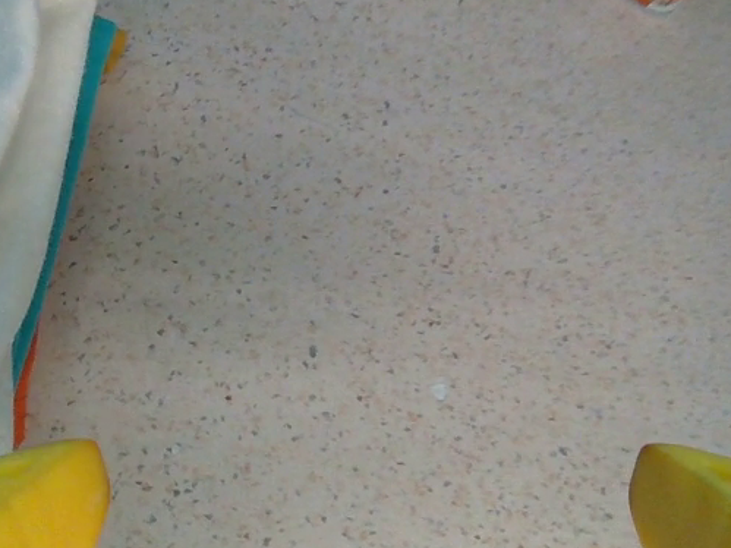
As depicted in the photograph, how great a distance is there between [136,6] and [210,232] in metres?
0.120

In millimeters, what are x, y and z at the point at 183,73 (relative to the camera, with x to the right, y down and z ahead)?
(-87, -95, 269)

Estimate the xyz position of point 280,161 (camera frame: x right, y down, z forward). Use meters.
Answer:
(-0.041, -0.054, 0.273)

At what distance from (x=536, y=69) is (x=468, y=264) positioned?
151 mm

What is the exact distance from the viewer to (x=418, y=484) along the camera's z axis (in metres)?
0.252

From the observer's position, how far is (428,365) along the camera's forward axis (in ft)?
0.888

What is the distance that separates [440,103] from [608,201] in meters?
0.121

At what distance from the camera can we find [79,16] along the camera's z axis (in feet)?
0.577

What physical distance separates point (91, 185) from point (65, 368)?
0.252ft

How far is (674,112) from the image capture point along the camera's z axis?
40.0 centimetres

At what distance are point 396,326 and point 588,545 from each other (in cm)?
14.0

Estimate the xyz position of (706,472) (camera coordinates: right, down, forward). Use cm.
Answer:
(4.6, 2.7, 7.8)

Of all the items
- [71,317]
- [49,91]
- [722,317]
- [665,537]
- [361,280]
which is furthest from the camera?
[722,317]

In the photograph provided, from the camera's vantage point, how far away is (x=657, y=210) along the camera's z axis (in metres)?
0.362

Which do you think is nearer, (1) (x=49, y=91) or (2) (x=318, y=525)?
(1) (x=49, y=91)

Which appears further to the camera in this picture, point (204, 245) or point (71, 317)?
point (204, 245)

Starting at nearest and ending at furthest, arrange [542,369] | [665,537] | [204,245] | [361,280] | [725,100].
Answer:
[665,537] < [204,245] < [361,280] < [542,369] < [725,100]

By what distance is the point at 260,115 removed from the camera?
0.277m

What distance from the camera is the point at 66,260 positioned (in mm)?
225

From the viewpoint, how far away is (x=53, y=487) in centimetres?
7.9

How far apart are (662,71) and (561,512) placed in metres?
0.318

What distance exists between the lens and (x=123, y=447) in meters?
0.214

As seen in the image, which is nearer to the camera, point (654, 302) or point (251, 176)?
point (251, 176)
